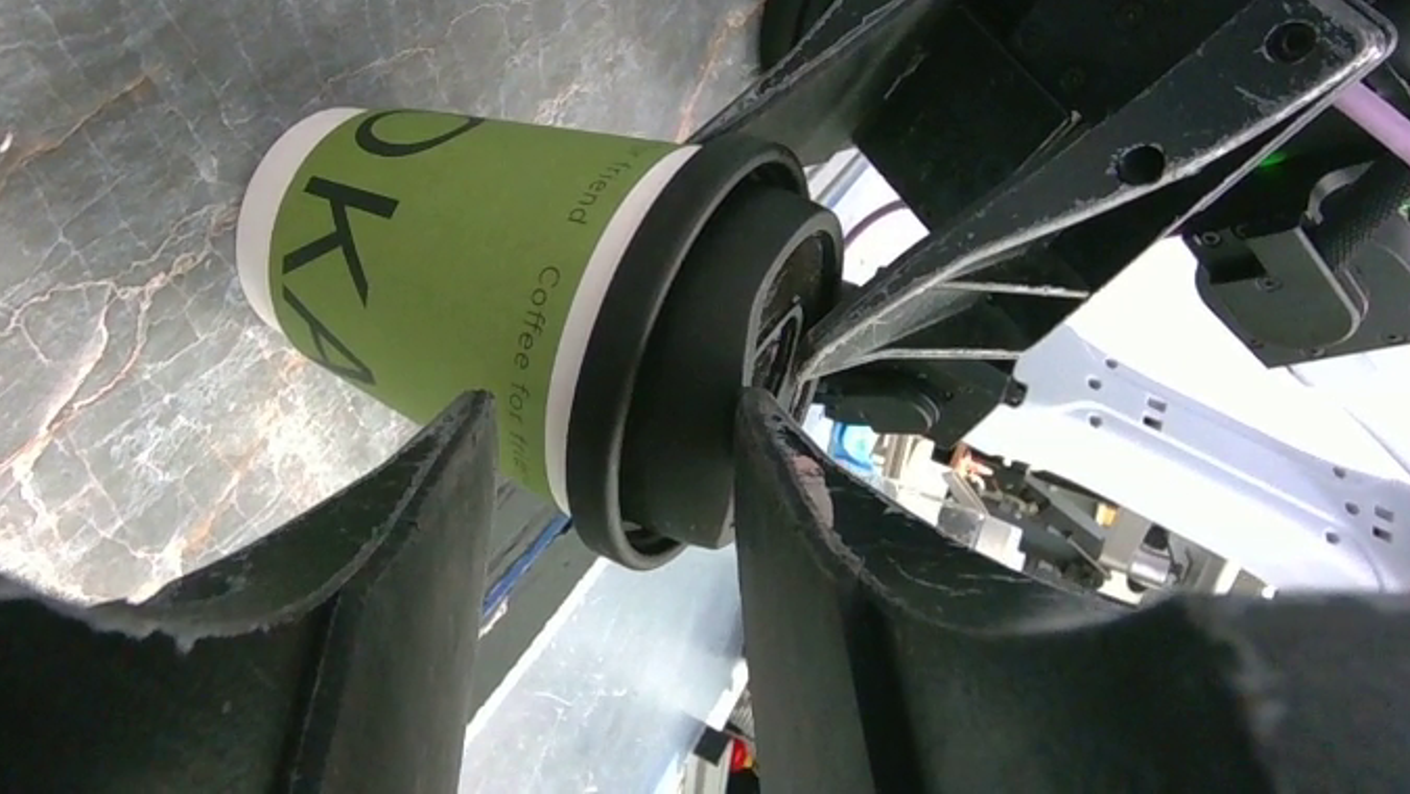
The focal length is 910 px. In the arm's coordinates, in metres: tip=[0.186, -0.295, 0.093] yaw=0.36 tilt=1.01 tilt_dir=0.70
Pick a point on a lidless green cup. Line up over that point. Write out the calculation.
Lidless green cup: at (437, 228)
Going straight down, the gripper lands at: (575, 395)
Gap right in the picture: about 0.013 m, ignoring height (the point only appears left of the landing spot because of the viewpoint)
Gap up in the picture: about 0.013 m
Picture right, in the arm's axes = (cos(yaw), sin(yaw)) = (cos(0.36), sin(0.36)) = (0.936, 0.352)
Picture up, in the arm's axes = (-sin(yaw), cos(yaw)) = (-0.352, 0.936)
Move = gap right * picture right + gap up * picture up = 0.013 * (0.936, 0.352) + 0.013 * (-0.352, 0.936) = (0.008, 0.017) m
New position = tip + move = (0.186, -0.295) + (0.008, 0.017) = (0.194, -0.278) m
Length of the move = sqrt(0.008^2 + 0.017^2) = 0.019 m
Lined up to begin with (within 0.02 m)? 0.019 < 0.02, so yes
